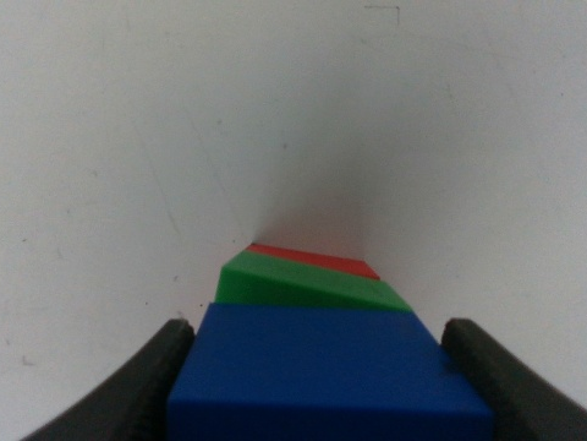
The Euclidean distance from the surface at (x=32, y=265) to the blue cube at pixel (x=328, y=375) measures 16.5 centimetres.
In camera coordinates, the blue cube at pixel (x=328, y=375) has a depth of 10.3 centimetres.
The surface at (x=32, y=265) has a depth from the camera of 22.3 centimetres.
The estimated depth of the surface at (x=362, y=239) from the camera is 23.0 centimetres.
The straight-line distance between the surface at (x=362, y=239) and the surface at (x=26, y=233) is 13.8 centimetres.
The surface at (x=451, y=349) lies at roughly 11.0 centimetres from the camera.
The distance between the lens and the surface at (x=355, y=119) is 23.0 centimetres.
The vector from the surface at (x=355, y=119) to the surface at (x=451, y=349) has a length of 13.8 centimetres.
